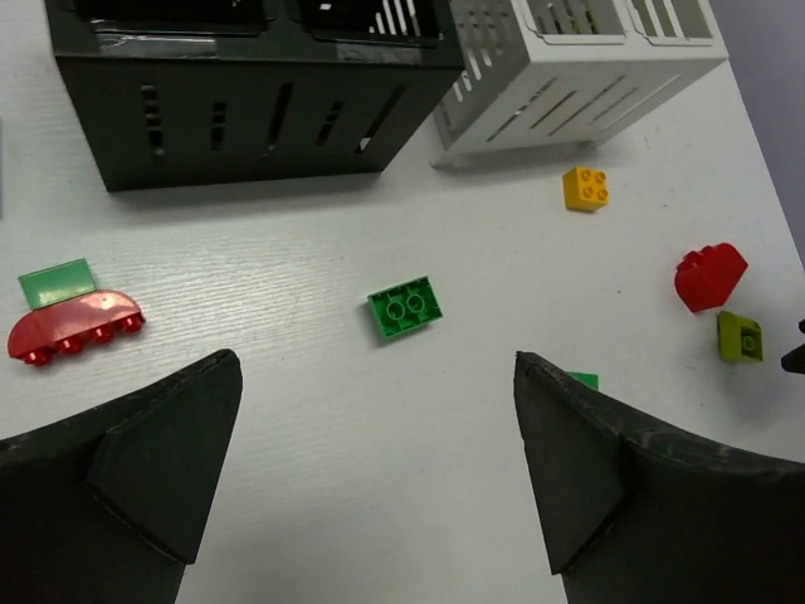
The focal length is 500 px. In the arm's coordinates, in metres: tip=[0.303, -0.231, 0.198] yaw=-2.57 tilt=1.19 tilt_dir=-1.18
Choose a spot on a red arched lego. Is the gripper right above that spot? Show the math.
Red arched lego: pixel (77, 327)
Spot straight below the gripper: (268, 403)
Offset right in the image: about -0.107 m
Offset up in the image: about 0.033 m
Image right, in the arm's axes = (cos(yaw), sin(yaw)) = (cos(-2.57), sin(-2.57)) = (-0.841, -0.541)
Image up, in the arm's axes = (-sin(yaw), cos(yaw)) = (0.541, -0.841)
Move = offset right * image right + offset up * image up = -0.107 * (-0.841, -0.541) + 0.033 * (0.541, -0.841) = (0.108, 0.030) m
Goal = tip + move = (0.303, -0.231) + (0.108, 0.030) = (0.411, -0.201) m
Distance to move = sqrt(0.108^2 + 0.030^2) = 0.112 m
Lined up (within 0.02 m)? 0.112 >= 0.02, so no
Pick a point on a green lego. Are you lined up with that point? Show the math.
Green lego: pixel (404, 307)
Spot straight below the gripper: (268, 403)
Offset right in the image: about 0.085 m
Offset up in the image: about 0.065 m
Image right, in the arm's axes = (cos(yaw), sin(yaw)) = (cos(-2.57), sin(-2.57)) = (-0.841, -0.541)
Image up, in the arm's axes = (-sin(yaw), cos(yaw)) = (0.541, -0.841)
Move = offset right * image right + offset up * image up = 0.085 * (-0.841, -0.541) + 0.065 * (0.541, -0.841) = (-0.036, -0.101) m
Goal = tip + move = (0.303, -0.231) + (-0.036, -0.101) = (0.267, -0.332) m
Distance to move = sqrt((-0.036)^2 + (-0.101)^2) = 0.107 m
Lined up (within 0.02 m)? 0.107 >= 0.02, so no
